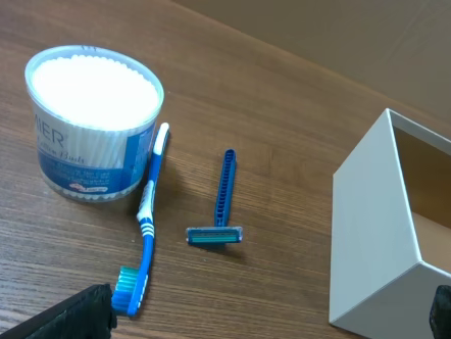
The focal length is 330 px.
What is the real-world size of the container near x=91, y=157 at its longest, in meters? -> 0.110 m
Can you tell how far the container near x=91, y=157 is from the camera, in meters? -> 0.213 m
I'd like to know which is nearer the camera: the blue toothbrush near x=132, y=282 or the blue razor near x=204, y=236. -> the blue toothbrush
